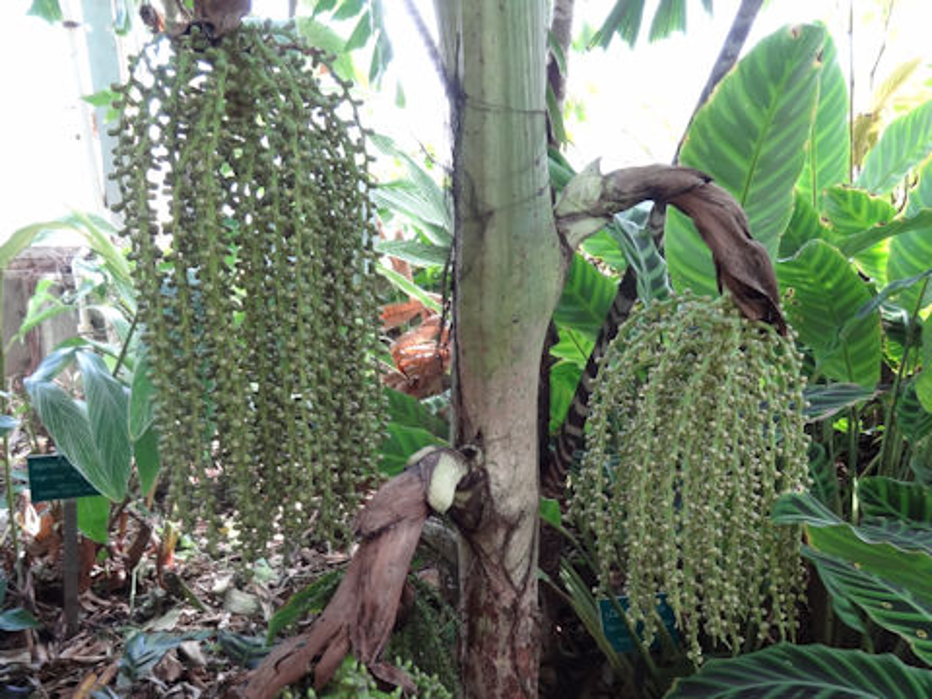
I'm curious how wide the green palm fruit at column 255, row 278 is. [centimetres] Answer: 31.5cm.
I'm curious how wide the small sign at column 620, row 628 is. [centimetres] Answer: 13.6cm.
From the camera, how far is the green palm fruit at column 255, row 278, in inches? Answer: 60.2in.
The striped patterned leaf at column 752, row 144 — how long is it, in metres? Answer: 0.489m.
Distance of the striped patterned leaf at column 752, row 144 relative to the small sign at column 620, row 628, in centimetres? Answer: 91.9cm.
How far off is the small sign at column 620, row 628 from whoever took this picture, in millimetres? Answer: 2144mm.
